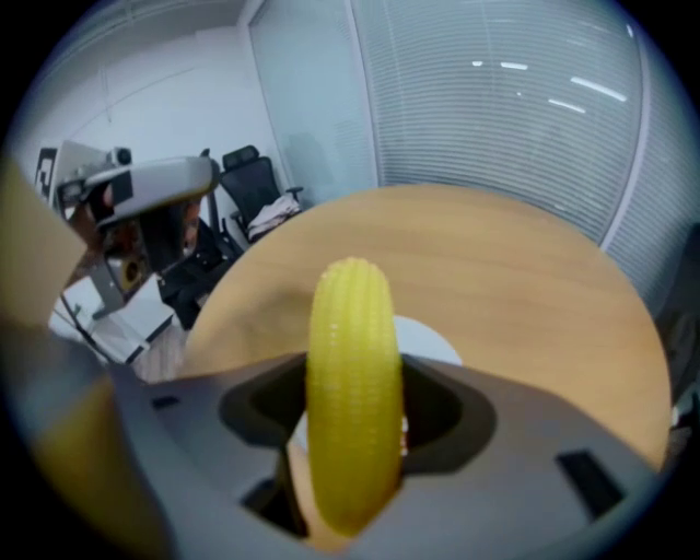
What distance separates the corn cob at x=353, y=383 from the camera?
1: 6.8 centimetres
2: 11.1 centimetres
Answer:
1
point x=290, y=148 further than 200 centimetres from cam
1: No
2: Yes
Answer:
1
What distance is point x=410, y=164 from the camera at?
1: 99.8 centimetres
2: 65.5 centimetres
Answer:
2
For this image, determine the depth of point x=430, y=314.
1: 17.9 centimetres
2: 6.1 centimetres
3: 10.4 centimetres
4: 30.8 centimetres
Answer:
1
